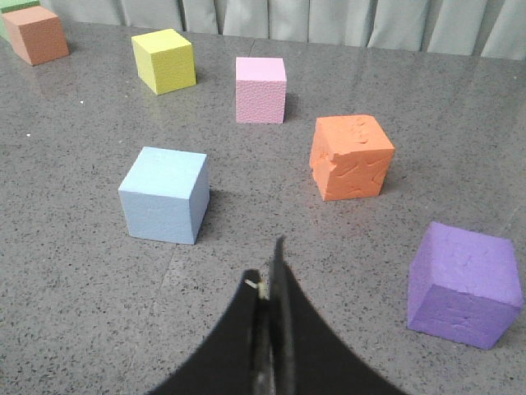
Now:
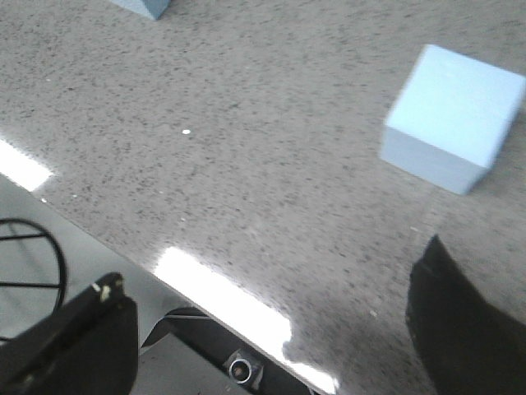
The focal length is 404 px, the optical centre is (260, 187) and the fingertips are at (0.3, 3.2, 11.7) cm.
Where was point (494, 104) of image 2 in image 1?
[188, 168]
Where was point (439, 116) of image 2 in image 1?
[155, 179]
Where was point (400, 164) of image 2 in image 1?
[145, 233]
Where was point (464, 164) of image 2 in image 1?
[178, 204]
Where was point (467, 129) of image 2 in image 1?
[174, 182]
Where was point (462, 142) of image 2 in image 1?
[172, 189]
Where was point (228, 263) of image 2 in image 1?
out of view
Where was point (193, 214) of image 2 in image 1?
out of view
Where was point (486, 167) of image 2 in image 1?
[190, 200]
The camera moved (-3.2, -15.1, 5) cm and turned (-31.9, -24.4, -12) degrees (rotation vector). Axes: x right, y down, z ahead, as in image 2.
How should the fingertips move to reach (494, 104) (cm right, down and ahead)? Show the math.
Same point in image 1: (188, 168)
Lens distortion: small
With the camera's turn undone = (188, 168) rotated by (31.9, 24.4, 12) degrees = (406, -96)
Parallax in y = -96 - 104 = -200 px
Pixels from centre = -96 - 187 = -283 px
Depth = (focal length * move down - pixels from centre * move ahead) / parallax = (404 * (-15.1) - (-283) * 5) / (-200) = (-6100.4 - (-1415)) / (-200) = -4685.4 / (-200) = 23.4 cm
Right of the camera: about 13.4 cm
Down from the camera: about -4.8 cm
From the fingertips = (right, down, depth) - fingertips = (13.4, -4.8, 23.4) - (0.3, 3.2, 11.7) = (13.1, -8.0, 11.7) cm
Between the fingers? no
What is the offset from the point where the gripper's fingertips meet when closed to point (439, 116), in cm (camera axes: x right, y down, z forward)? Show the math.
Same point in image 1: (155, 179)
Lens distortion: small
With the camera's turn undone = (155, 179) rotated by (31.9, 24.4, 12) degrees = (363, -83)
Parallax in y = -83 - 116 = -199 px
Pixels from centre = -83 - 187 = -270 px
Depth = (focal length * move down - pixels from centre * move ahead) / parallax = (404 * (-15.1) - (-270) * 5) / (-199) = (-6100.4 - (-1350)) / (-199) = -4750.4 / (-199) = 23.9 cm
Right of the camera = (x - centre x) * depth / focal length = (439 - 260) * 23.9 / 404 = 10.6 cm
Down from the camera = (y - centre y) * depth / focal length = (116 - 187) * 23.9 / 404 = -4.2 cm
From the fingertips = (right, down, depth) - fingertips = (10.6, -4.2, 23.9) - (0.3, 3.2, 11.7) = (10.3, -7.4, 12.2) cm
Between the fingers? no
